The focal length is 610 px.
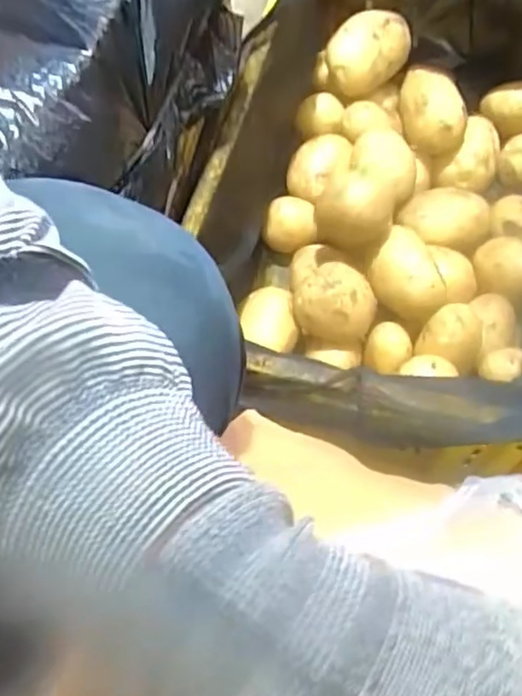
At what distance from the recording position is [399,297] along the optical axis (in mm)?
654

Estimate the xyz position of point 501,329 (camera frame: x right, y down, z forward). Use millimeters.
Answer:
(276, -19, 684)

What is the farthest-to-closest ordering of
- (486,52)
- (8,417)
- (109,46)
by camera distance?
(486,52), (109,46), (8,417)

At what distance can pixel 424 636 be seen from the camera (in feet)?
0.374

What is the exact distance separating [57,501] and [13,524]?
11 mm

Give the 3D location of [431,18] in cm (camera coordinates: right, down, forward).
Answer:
(22.0, -41.4, 80.9)

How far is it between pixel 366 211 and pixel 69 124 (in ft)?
0.980

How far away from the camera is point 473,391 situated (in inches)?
18.94

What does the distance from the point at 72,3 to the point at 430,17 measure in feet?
1.723

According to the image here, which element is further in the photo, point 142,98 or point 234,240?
point 234,240

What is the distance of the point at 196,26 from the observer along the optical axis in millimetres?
528

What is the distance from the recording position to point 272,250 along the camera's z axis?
785mm

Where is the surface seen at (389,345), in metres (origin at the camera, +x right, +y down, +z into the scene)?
(0.143, 0.000, 0.665)

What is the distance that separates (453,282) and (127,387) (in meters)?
0.617

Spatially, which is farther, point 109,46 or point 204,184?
point 204,184

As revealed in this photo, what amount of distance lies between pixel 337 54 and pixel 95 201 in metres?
0.634

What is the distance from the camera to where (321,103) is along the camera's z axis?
829mm

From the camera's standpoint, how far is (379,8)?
0.821m

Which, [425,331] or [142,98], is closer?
[142,98]

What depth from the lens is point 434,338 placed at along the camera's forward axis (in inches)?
25.25

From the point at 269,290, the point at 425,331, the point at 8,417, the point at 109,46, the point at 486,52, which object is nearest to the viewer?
the point at 8,417

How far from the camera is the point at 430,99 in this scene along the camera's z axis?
0.761 m

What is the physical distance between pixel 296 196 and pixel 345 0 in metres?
0.270
